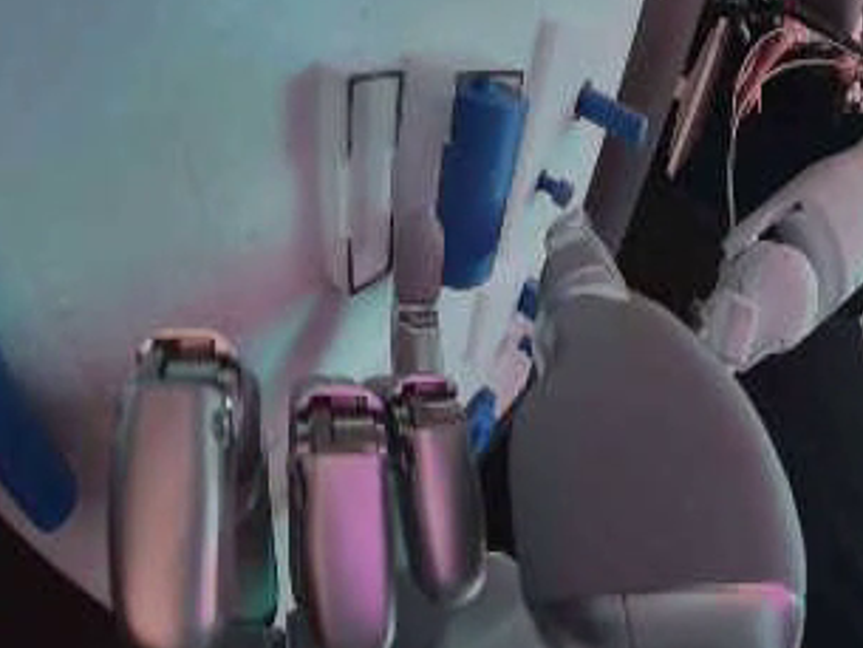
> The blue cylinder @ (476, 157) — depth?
11.6 cm
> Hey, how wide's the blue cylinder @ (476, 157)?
2.3 cm
